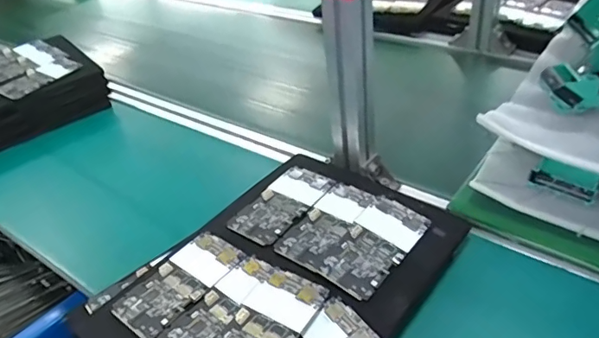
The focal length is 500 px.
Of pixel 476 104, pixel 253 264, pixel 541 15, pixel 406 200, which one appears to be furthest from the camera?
pixel 541 15

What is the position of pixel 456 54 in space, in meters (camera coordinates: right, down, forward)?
(0.312, -0.227, 1.003)

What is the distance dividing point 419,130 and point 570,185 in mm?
354

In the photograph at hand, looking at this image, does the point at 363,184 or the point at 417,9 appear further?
the point at 417,9

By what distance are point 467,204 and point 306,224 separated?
0.626ft

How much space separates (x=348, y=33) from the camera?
534mm

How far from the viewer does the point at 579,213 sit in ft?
1.855

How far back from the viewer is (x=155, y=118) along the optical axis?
34.33 inches

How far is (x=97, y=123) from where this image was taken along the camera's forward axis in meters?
0.893

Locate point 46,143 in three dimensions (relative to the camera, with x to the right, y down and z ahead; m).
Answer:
(-0.425, -0.044, 0.843)

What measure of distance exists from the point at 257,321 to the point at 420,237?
0.200 m

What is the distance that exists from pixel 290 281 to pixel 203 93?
631 mm

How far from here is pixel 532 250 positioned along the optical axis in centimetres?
56.0

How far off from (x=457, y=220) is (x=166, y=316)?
338 millimetres

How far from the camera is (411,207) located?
57.4cm

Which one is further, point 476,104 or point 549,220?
point 476,104

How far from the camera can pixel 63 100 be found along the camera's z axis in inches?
34.36

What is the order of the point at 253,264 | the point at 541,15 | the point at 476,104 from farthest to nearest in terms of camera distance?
the point at 541,15 > the point at 476,104 > the point at 253,264

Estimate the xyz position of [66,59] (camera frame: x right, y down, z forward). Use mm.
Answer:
(-424, -200, 918)

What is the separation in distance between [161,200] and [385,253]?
1.230 ft

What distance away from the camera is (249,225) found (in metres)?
0.576

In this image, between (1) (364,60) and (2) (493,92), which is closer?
(1) (364,60)

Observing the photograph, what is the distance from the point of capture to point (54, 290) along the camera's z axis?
0.718 meters
